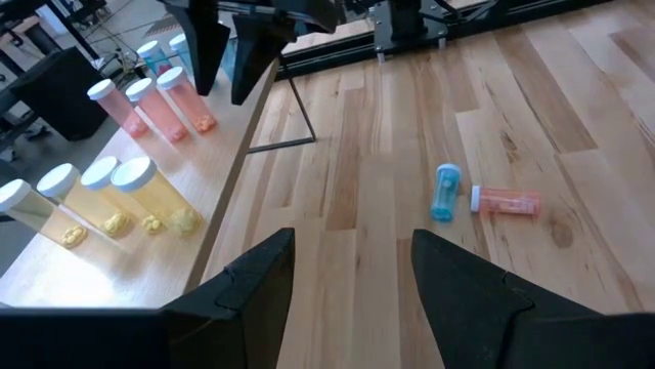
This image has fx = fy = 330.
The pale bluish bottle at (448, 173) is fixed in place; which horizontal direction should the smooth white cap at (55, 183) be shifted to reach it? right
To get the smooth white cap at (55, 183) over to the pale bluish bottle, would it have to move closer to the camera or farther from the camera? farther
